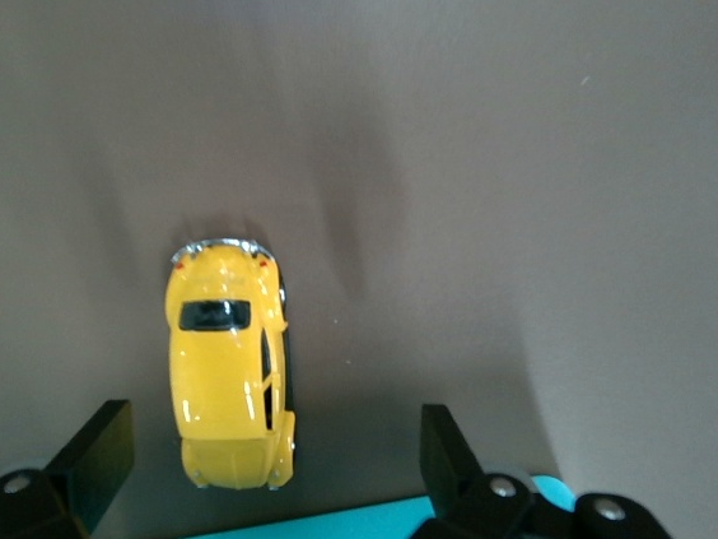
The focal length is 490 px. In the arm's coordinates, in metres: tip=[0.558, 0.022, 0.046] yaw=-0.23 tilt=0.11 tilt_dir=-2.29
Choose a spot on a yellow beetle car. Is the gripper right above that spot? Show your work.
Yellow beetle car: at (236, 421)
Where the gripper would land: (288, 377)
Error right in the picture ≈ -0.017 m
Error up in the picture ≈ -0.006 m
Picture right, in the arm's axes = (cos(yaw), sin(yaw)) = (cos(-0.23), sin(-0.23)) = (0.974, -0.228)
Picture up, in the arm's axes = (-sin(yaw), cos(yaw)) = (0.228, 0.974)
Move = error right * picture right + error up * picture up = -0.017 * (0.974, -0.228) + (-0.006) * (0.228, 0.974) = (-0.018, -0.002) m
New position = tip + move = (0.558, 0.022) + (-0.018, -0.002) = (0.540, 0.020) m
Length of the move = sqrt((-0.018)^2 + (-0.002)^2) = 0.018 m
Lined up (within 0.02 m)? 0.018 < 0.02, so yes
